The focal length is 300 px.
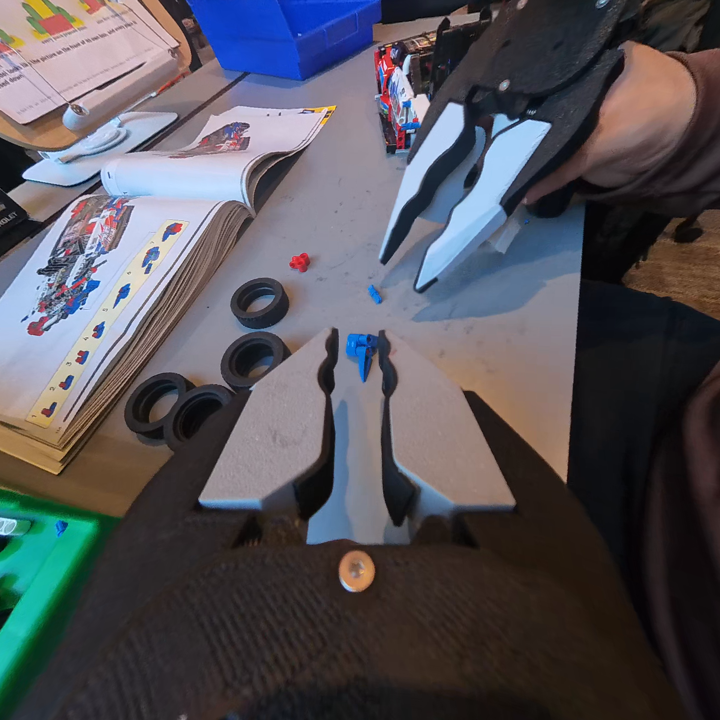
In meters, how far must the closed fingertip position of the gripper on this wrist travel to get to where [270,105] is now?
0.53

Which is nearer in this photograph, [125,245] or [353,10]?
[125,245]

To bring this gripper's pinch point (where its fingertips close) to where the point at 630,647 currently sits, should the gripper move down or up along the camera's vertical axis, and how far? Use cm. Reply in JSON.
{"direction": "down", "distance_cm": 5.8}

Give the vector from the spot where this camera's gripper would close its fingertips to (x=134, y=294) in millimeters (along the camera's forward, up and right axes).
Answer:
(81, 36, -174)

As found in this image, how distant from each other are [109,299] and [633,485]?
1.353ft

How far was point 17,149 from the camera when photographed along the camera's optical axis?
4.423 feet

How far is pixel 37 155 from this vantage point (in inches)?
54.38

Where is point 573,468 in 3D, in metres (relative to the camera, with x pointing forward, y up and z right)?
(0.238, -0.085, 0.168)

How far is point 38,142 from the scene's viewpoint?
1.124 feet

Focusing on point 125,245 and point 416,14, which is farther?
point 416,14

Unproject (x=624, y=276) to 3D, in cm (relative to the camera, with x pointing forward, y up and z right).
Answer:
(102.1, 28.1, 89.5)

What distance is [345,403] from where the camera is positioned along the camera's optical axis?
18.8 centimetres

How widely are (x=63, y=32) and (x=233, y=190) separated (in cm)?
33.3

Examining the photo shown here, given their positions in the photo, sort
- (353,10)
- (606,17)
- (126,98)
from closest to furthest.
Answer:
(606,17), (126,98), (353,10)

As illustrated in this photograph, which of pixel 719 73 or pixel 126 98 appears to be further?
pixel 126 98

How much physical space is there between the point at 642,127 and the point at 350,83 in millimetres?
469

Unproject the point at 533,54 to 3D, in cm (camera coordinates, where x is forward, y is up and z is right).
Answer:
(15.4, 15.6, 8.8)

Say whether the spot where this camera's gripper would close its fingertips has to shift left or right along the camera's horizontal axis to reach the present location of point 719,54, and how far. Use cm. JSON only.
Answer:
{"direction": "right", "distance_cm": 20.0}

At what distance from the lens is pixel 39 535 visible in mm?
172

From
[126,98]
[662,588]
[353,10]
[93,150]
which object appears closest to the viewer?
[662,588]

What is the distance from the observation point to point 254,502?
2.51 inches

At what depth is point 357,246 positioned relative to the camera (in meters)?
0.27

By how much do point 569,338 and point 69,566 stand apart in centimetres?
26.6

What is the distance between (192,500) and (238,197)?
0.32m

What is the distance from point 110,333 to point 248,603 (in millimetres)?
247

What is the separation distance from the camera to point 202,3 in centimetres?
53.2

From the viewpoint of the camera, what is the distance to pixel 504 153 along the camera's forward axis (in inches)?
6.36
